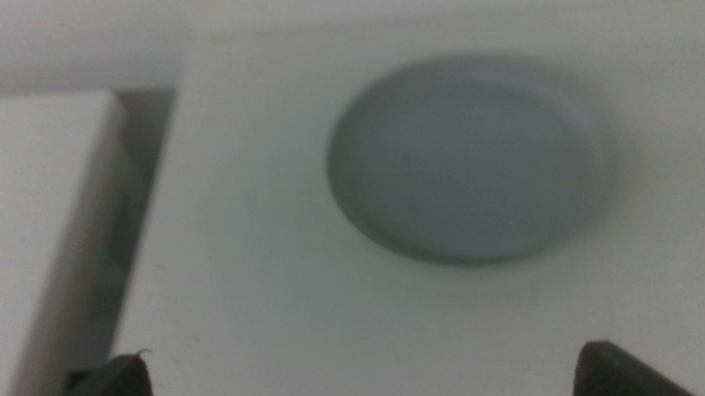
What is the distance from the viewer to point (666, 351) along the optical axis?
0.36 metres

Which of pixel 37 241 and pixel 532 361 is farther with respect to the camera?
pixel 37 241

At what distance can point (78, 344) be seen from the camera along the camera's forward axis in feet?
1.51

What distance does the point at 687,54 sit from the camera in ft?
1.62

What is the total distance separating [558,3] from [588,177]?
17.6 centimetres

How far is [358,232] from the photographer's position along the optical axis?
43.2 centimetres

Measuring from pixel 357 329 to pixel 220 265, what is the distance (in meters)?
0.10

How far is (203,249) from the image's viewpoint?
0.44m

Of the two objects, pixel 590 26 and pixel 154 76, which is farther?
pixel 154 76

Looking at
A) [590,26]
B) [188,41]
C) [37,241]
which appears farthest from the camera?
[188,41]

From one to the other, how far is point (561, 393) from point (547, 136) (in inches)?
6.90

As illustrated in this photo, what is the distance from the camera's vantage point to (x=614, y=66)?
494mm

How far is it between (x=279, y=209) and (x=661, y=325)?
23.7 cm

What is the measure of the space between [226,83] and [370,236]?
19.4 cm

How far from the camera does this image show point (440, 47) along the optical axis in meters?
0.53

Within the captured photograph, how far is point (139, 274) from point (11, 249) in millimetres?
93

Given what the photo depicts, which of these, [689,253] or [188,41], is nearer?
[689,253]

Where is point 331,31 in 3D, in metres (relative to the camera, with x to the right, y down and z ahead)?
(-0.017, -0.133, 0.555)

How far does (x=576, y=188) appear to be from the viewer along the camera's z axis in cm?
42.9

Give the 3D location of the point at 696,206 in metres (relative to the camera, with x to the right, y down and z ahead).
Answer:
(0.206, 0.005, 0.416)

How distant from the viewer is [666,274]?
39.0 cm

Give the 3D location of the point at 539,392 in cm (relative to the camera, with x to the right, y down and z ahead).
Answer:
(9.8, 10.2, 35.8)

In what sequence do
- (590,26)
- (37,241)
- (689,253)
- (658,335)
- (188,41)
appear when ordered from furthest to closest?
1. (188,41)
2. (590,26)
3. (37,241)
4. (689,253)
5. (658,335)
